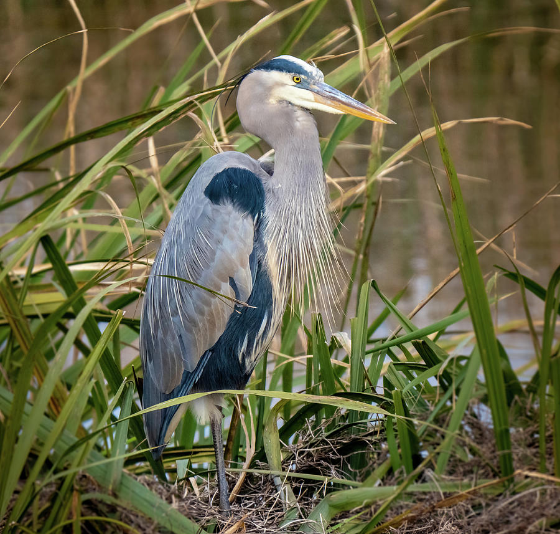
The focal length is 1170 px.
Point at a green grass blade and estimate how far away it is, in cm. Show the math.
Location: (479, 308)
Endpoints: (434, 109), (511, 473)
Size in the image = sqrt((511 - 434)^2 + (473 - 109)^2) = 372 px
Physical size: about 56.0 cm
Depth = focal length * physical size / size in the image = 1170 * 56.0 / 372 = 176.1 cm
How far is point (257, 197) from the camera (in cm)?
209.5
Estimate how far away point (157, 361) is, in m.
2.122
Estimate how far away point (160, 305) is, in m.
2.137
